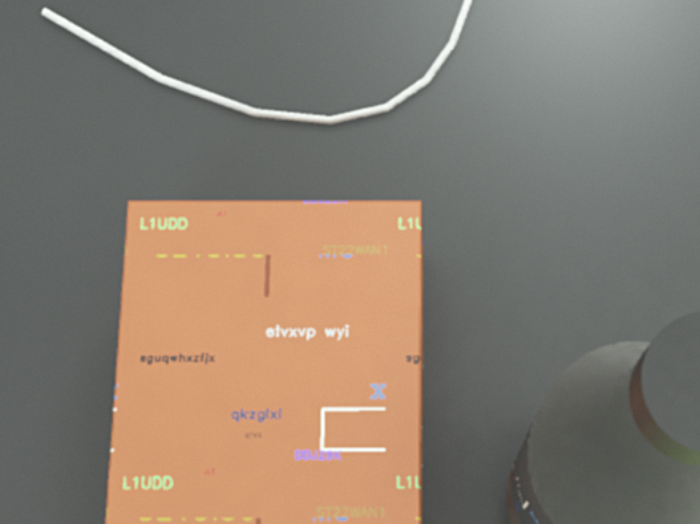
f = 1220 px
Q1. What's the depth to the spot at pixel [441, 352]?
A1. The spot at pixel [441, 352] lies at roughly 48.6 centimeters from the camera.

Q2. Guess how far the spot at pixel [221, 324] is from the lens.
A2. The distance between the camera and the spot at pixel [221, 324] comes out to 43.0 centimeters.

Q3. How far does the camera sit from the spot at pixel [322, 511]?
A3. The spot at pixel [322, 511] lies at roughly 40.9 centimeters from the camera.

